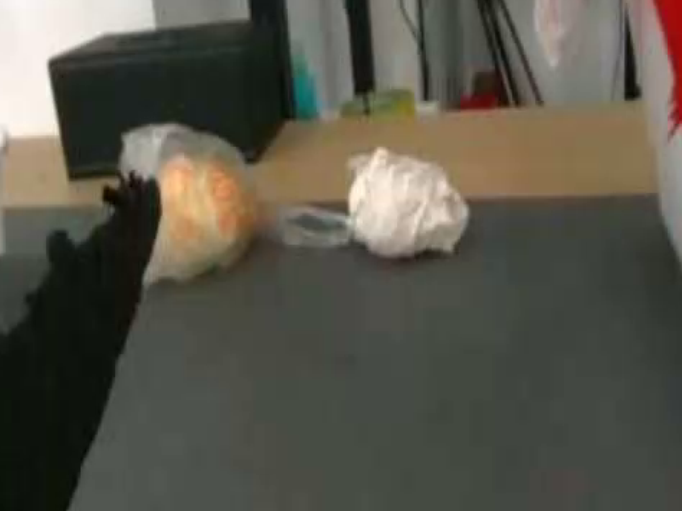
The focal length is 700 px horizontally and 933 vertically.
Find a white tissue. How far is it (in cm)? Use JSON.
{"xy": [407, 209], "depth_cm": 47.3}
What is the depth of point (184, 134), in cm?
51.5
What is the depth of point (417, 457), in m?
0.335
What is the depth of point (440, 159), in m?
0.670
